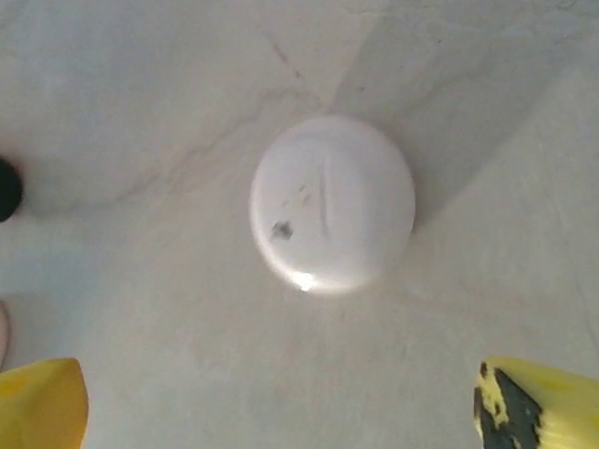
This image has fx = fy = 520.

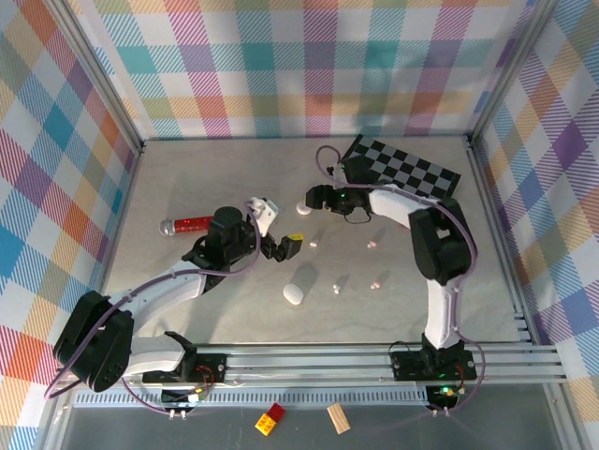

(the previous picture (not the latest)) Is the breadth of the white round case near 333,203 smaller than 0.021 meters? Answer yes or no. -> No
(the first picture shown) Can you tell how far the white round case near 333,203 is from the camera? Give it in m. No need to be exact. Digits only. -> 0.14
